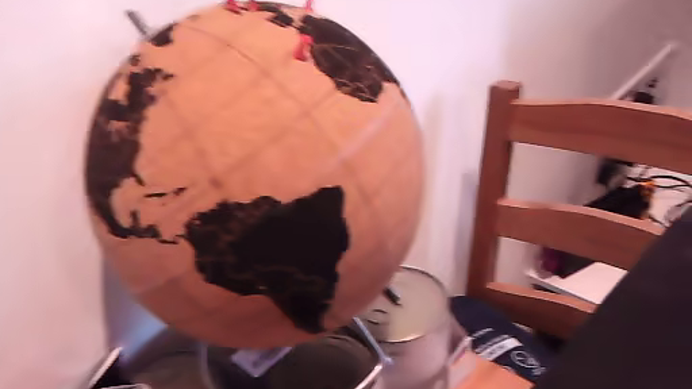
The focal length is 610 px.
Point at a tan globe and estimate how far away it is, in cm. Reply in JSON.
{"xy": [254, 170], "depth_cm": 33.6}
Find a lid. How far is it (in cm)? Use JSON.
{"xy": [408, 312], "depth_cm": 54.9}
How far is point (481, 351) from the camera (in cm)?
71.2
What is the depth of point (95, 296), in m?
0.543
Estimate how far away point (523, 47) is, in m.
0.845
